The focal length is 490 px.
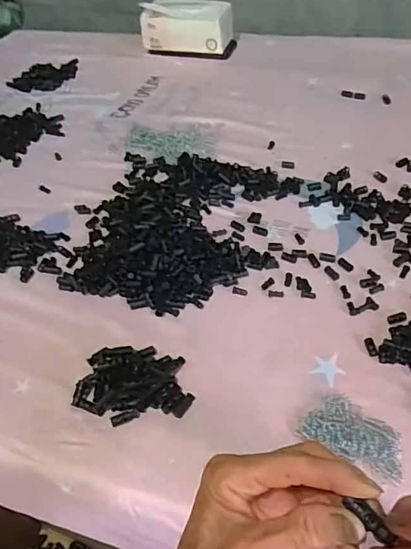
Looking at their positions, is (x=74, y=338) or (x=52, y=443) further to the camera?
(x=74, y=338)

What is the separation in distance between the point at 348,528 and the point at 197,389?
0.253 metres

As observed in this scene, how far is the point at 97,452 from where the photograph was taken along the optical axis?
0.431 metres

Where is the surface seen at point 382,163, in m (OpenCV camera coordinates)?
(0.252, -0.158, 0.700)

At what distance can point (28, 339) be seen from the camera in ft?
1.732

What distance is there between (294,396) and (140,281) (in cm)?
21.5

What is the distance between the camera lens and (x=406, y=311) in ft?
1.659

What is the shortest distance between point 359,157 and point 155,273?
14.27 inches

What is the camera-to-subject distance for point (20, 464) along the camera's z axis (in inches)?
17.15

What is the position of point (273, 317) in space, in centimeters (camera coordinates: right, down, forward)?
(7.3, 4.6, 52.1)

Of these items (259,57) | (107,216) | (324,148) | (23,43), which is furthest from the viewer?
(23,43)

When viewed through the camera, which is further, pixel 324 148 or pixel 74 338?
pixel 324 148

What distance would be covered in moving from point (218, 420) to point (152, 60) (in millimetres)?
803

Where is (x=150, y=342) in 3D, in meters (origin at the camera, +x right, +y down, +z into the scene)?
(-0.056, 0.070, 0.505)

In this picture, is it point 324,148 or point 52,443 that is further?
point 324,148

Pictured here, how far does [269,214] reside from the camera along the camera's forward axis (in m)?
0.645

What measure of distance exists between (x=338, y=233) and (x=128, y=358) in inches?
11.87

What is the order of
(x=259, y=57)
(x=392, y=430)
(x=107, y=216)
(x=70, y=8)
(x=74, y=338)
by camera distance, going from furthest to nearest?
(x=70, y=8)
(x=259, y=57)
(x=107, y=216)
(x=74, y=338)
(x=392, y=430)

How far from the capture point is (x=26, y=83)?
0.999 meters

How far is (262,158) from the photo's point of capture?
73.0 centimetres

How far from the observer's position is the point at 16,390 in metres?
0.478

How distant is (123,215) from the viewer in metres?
0.636

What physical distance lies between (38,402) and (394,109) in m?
0.696
